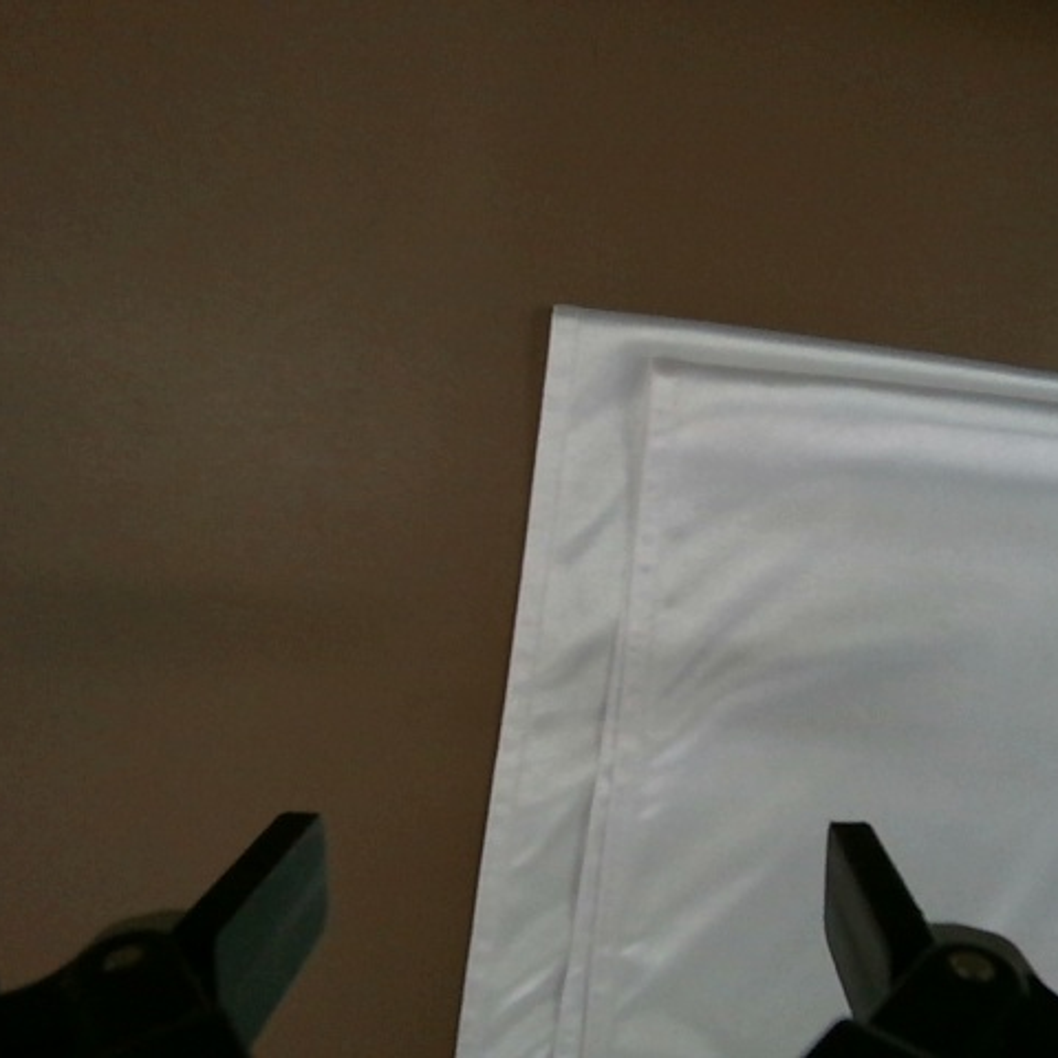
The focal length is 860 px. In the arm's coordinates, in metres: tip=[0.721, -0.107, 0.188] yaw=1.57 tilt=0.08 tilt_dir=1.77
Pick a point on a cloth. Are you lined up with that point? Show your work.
Cloth: at (999, 616)
Where the gripper would land: (570, 657)
Offset right in the image: about 0.183 m
Offset up in the image: about 0.011 m
Image right, in the arm's axes = (cos(yaw), sin(yaw)) = (cos(1.57), sin(1.57)) = (0.001, 1.000)
Image up, in the arm's axes = (-sin(yaw), cos(yaw)) = (-1.000, 0.001)
Move = offset right * image right + offset up * image up = 0.183 * (0.001, 1.000) + 0.011 * (-1.000, 0.001) = (-0.011, 0.183) m
Goal = tip + move = (0.721, -0.107) + (-0.011, 0.183) = (0.710, 0.076) m
Length of the move = sqrt((-0.011)^2 + 0.183^2) = 0.183 m
Lined up (within 0.02 m)? 0.183 >= 0.02, so no
